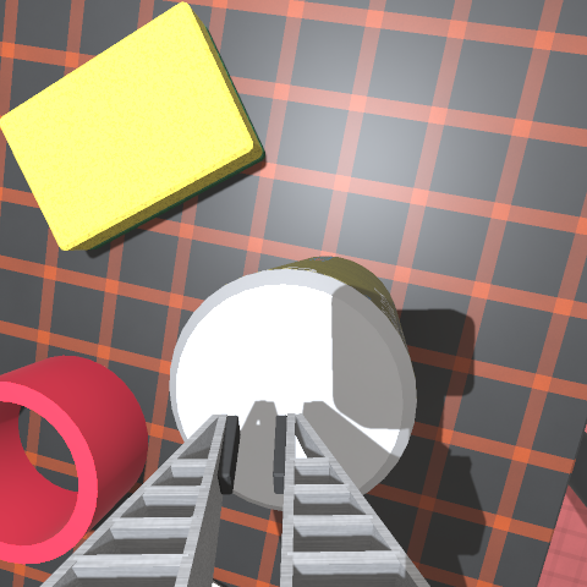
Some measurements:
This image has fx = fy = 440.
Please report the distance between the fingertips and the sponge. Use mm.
169 millimetres.
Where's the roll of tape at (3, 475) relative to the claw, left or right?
Left.
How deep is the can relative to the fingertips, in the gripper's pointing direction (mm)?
25 millimetres.
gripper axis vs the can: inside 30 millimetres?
Yes.
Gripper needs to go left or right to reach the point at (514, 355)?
Right.
